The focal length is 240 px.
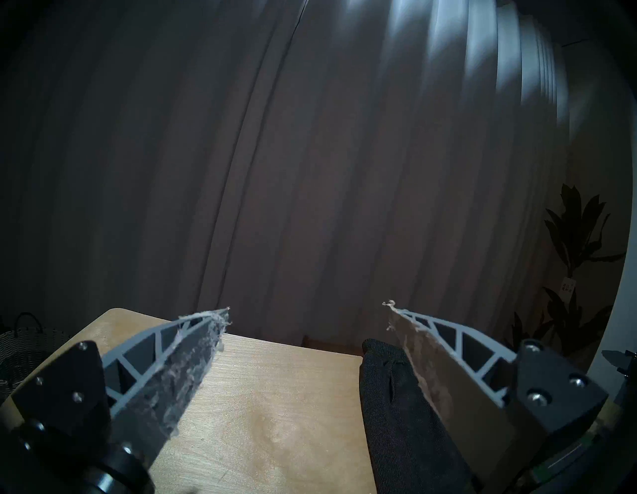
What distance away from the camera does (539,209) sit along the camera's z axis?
3.955ft

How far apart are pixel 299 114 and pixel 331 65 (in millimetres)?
273

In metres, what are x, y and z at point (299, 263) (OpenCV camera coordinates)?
(-0.065, 0.079, 1.053)

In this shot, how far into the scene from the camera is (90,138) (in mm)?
793

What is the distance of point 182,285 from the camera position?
37.54 inches

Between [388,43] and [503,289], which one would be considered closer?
[388,43]

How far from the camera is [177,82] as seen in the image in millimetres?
834

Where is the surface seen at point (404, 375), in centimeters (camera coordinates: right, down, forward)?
(14.8, 21.4, 38.0)

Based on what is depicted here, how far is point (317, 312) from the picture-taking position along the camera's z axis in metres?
1.114

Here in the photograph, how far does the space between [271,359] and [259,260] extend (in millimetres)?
669

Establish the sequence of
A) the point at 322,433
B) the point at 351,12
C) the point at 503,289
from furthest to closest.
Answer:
the point at 503,289 → the point at 351,12 → the point at 322,433

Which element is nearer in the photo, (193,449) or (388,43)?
(193,449)

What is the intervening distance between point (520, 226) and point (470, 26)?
114.9 centimetres

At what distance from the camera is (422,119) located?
1064 mm

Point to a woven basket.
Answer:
(31, 349)

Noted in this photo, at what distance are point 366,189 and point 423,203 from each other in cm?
28.9

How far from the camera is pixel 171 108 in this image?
84.6 cm

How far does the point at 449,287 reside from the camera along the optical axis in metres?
1.181
